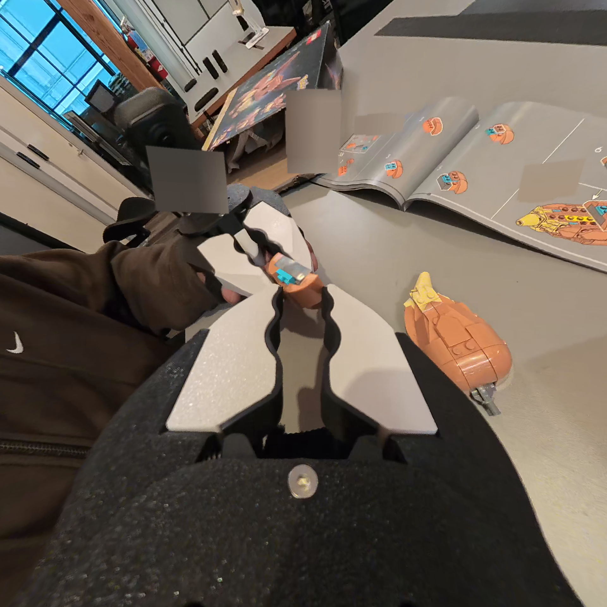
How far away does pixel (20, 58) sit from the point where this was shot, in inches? About 130.5 inches.
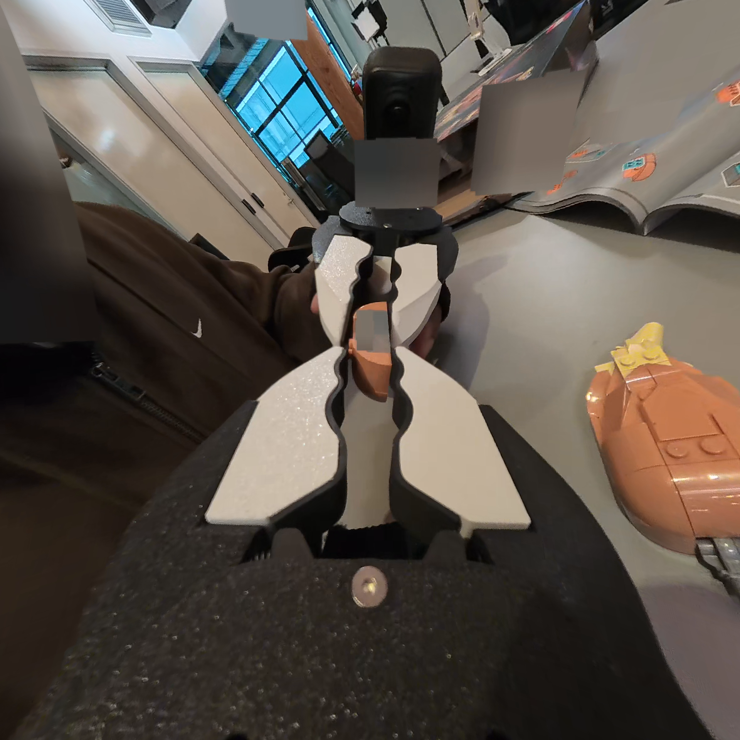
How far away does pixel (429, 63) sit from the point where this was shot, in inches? About 6.6 inches.
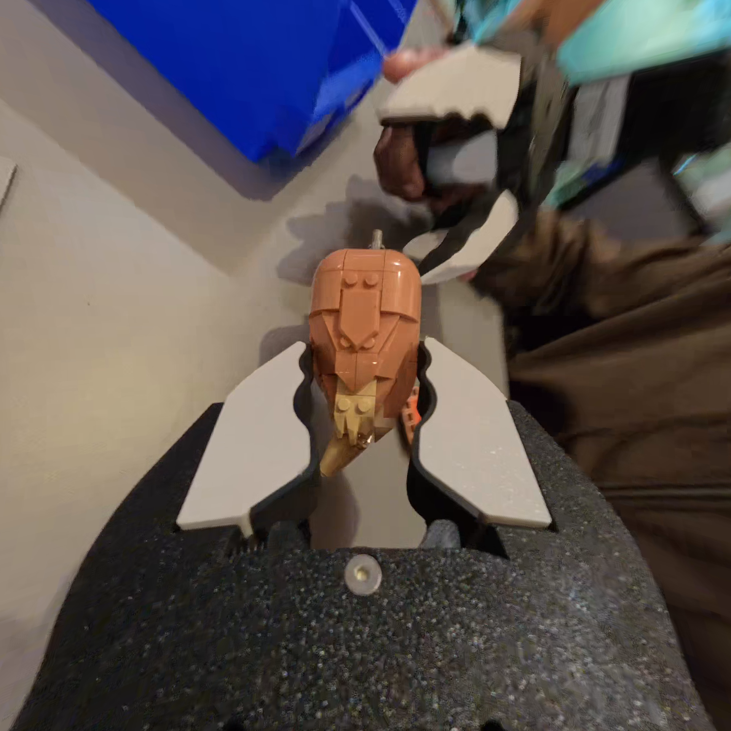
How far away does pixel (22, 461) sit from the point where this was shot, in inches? About 3.8 inches.
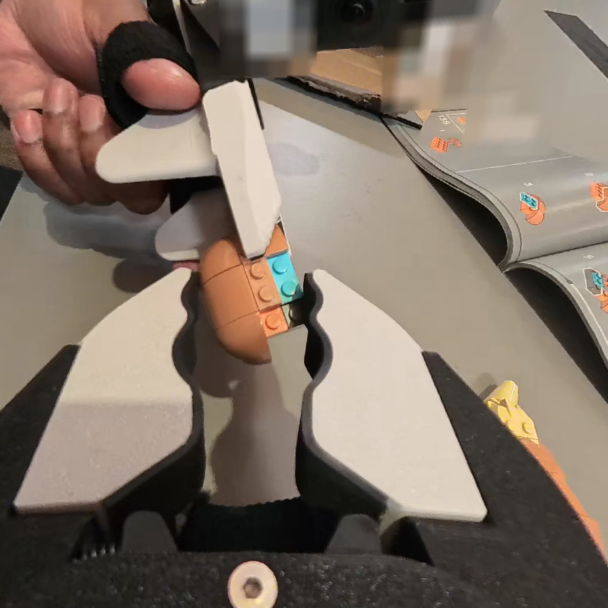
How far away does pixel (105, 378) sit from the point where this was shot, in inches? About 3.2 inches.
